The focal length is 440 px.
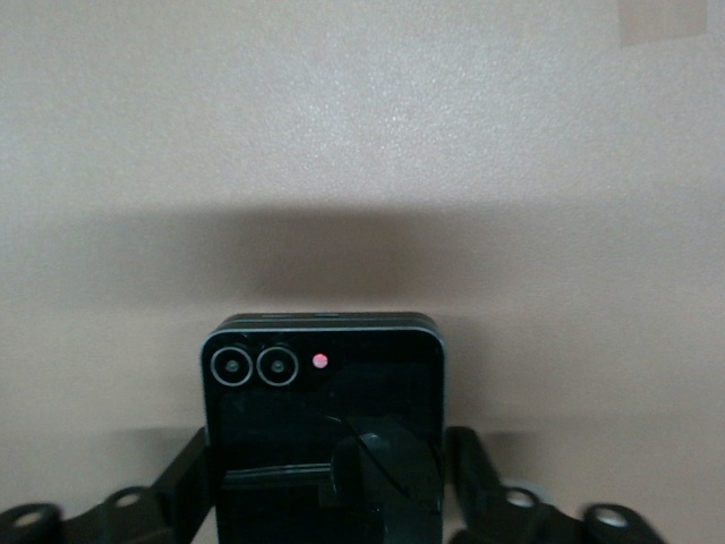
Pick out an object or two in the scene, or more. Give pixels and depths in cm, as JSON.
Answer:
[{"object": "small black flip phone", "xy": [323, 391], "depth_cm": 12.5}]

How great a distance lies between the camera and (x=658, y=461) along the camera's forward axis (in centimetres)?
14.8

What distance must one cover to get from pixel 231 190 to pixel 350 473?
0.090m

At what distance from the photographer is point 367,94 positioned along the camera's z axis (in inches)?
4.83

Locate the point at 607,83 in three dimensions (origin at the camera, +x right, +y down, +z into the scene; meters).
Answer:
(0.067, -0.054, 0.121)

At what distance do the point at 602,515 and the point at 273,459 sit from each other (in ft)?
0.282

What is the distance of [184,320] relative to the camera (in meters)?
0.138

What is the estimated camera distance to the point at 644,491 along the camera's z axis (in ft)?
0.494

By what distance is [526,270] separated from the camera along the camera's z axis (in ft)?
0.439

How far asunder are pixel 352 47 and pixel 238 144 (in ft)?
0.138

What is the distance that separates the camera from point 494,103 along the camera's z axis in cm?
12.3

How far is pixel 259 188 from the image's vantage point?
129mm

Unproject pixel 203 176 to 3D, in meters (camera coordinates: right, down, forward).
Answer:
(-0.048, -0.030, 0.128)

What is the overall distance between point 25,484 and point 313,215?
0.139 meters

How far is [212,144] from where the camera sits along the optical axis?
0.126m
